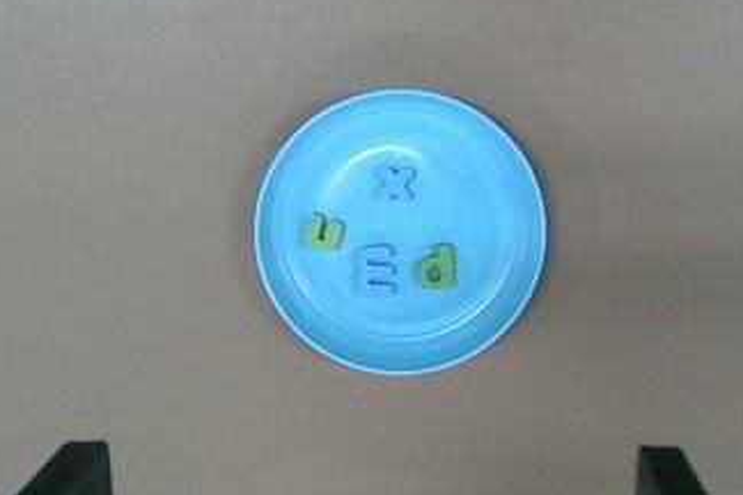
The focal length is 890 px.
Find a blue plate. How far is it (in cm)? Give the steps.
Location: (400, 221)
Opposite edges: (255, 232), (544, 232)
Span in pixels = 544 − 255 = 289 px
Real span ≈ 19.9 cm
Depth = focal length × real span ÷ span in pixels = 890 × 19.9 ÷ 289 = 61.3 cm
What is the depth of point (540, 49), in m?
0.621
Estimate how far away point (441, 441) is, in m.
0.653
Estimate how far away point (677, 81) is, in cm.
62.6
